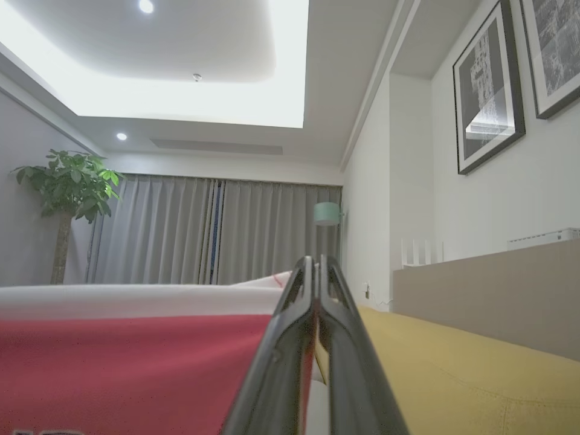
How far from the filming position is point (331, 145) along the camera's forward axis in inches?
133.14

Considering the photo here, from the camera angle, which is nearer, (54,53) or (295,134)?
(54,53)

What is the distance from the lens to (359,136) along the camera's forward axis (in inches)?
109.88

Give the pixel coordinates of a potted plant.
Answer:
(69, 182)

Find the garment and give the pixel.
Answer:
(96, 363)

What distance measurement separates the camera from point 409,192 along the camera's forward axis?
5.696 feet

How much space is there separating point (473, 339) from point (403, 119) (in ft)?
5.200

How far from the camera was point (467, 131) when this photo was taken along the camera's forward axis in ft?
4.493

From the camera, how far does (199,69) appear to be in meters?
2.568

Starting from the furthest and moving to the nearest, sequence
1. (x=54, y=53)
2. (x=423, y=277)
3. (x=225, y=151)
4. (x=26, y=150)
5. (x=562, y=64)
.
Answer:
(x=225, y=151), (x=26, y=150), (x=54, y=53), (x=423, y=277), (x=562, y=64)

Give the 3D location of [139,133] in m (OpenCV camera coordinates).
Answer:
(-1.667, -0.923, 3.507)

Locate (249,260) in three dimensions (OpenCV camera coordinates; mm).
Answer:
(-479, 515, 3596)

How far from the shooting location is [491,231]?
1182 mm

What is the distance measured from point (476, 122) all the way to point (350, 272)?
1.819 meters

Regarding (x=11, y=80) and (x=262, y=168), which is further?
(x=262, y=168)

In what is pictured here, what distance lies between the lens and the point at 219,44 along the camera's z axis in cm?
229.5

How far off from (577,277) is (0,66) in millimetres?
3666

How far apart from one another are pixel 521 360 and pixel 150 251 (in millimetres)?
3812

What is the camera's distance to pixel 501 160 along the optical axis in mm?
1162
